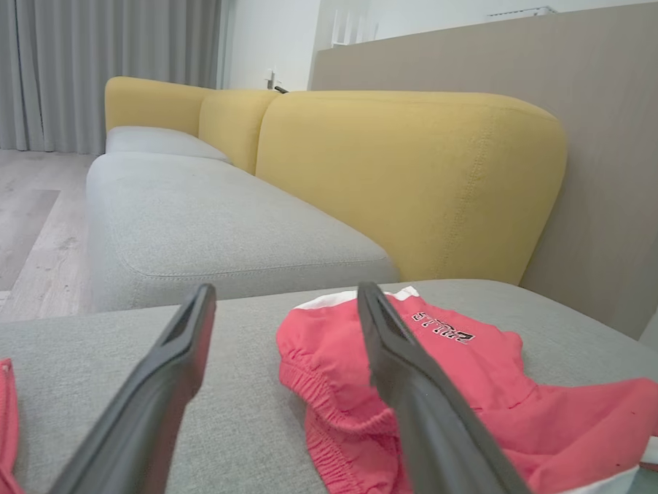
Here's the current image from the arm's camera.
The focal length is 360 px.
What's the distance from my viewpoint to the surface at (376, 88), in feet? Digits only.
=> 4.6
What's the distance from my viewpoint to the surface at (652, 260), in feet? Digits only.
=> 2.5
What's the distance from my viewpoint to the surface at (63, 41), in feet? Digits only.
=> 8.5
